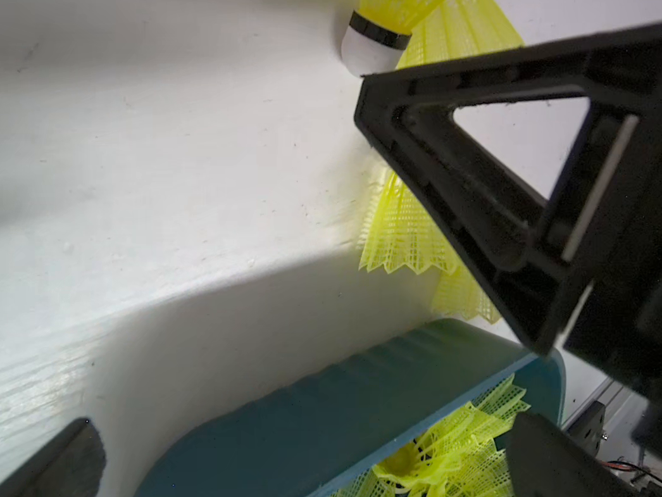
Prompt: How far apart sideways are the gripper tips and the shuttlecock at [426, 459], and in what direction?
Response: Right: 2.3 inches

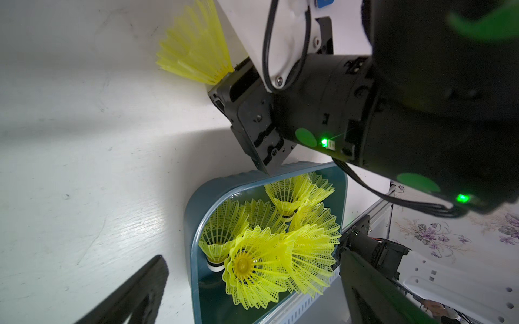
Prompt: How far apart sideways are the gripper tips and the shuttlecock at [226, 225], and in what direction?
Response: Left: 1.5 inches

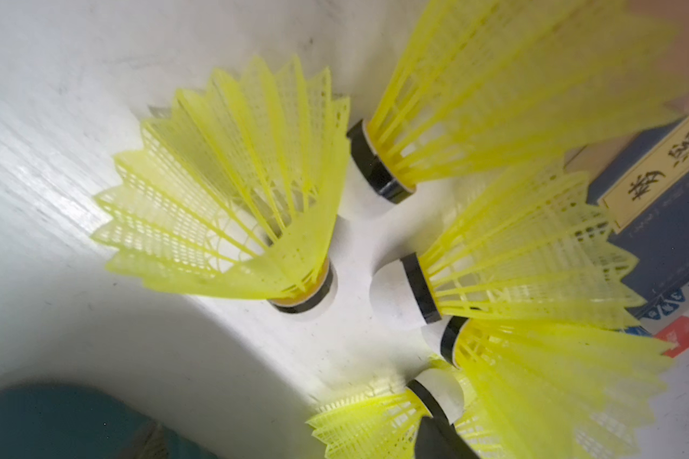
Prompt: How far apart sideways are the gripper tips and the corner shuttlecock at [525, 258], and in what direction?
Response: Right: 2.9 inches

